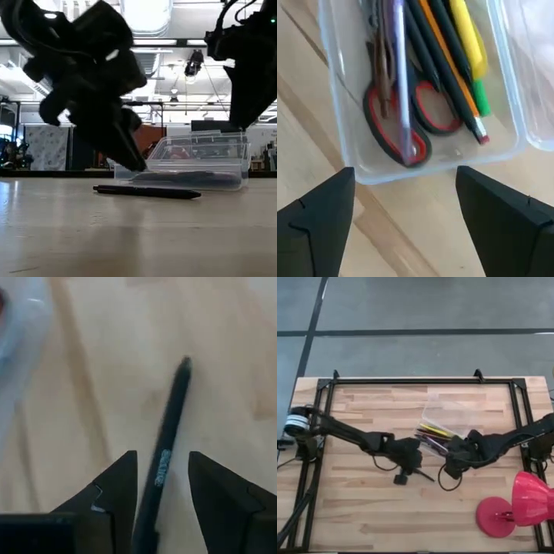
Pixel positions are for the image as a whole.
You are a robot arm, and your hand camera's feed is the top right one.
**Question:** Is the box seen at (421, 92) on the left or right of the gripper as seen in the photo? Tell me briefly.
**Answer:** To reach the box seen at (421, 92), the hand has to go right.

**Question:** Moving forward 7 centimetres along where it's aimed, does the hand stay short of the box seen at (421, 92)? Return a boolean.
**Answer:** true

